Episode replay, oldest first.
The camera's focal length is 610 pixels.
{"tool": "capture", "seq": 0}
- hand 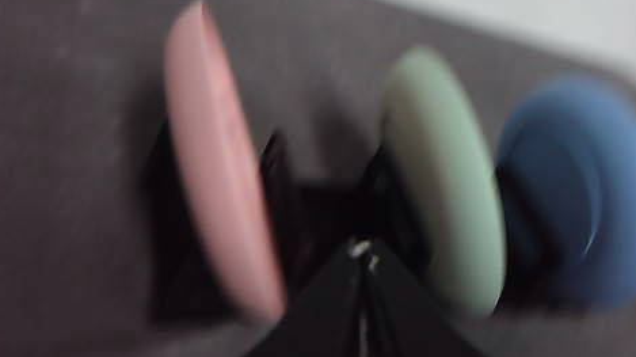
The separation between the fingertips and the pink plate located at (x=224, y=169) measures 17.6 cm.
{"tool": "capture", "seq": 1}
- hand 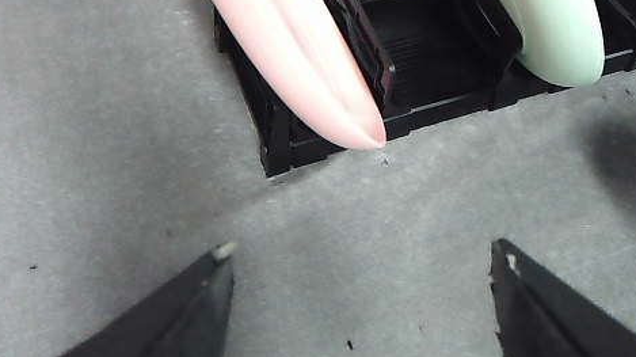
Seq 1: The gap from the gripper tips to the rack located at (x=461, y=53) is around 36.1 cm.
